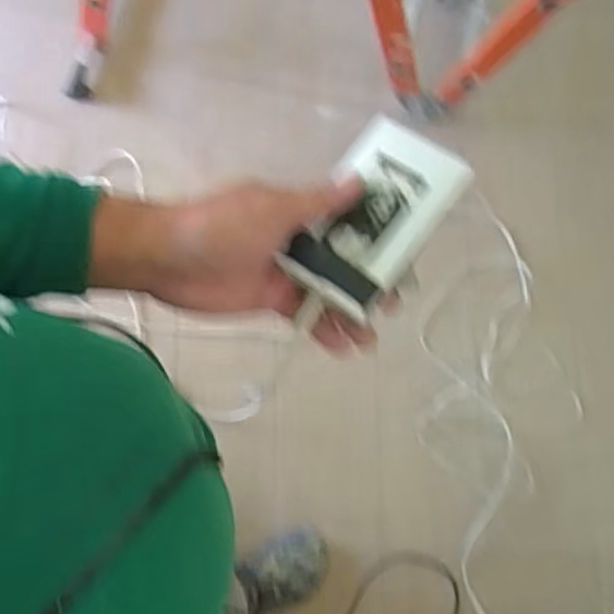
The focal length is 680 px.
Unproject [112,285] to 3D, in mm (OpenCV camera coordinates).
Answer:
(-118, -13, 412)

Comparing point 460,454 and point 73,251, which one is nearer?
point 73,251

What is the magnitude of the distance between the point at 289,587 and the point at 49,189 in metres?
1.00

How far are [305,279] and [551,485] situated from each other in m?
1.03

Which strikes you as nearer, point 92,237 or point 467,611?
point 92,237

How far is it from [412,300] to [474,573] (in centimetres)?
50.7

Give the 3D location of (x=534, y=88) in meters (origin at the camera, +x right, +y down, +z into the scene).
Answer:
(0.470, -0.450, 1.412)

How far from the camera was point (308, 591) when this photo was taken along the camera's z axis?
1199mm

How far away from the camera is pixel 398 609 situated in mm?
1231

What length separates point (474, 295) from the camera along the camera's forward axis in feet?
4.38

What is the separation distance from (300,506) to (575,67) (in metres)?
1.02

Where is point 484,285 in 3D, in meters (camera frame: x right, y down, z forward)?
(0.345, -0.043, 1.333)

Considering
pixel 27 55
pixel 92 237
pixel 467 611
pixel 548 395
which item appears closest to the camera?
pixel 92 237

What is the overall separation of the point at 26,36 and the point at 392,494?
1.27 meters

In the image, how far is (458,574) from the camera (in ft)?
4.03

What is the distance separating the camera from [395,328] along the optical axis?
1.34m

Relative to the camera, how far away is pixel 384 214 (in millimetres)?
417

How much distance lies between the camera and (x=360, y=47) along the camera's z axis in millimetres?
1458

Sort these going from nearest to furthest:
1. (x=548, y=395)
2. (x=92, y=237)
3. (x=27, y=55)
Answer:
(x=92, y=237), (x=548, y=395), (x=27, y=55)

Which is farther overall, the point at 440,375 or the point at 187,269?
the point at 440,375

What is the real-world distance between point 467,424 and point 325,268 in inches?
37.16

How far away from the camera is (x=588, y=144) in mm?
1392

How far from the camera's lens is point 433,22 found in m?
1.41
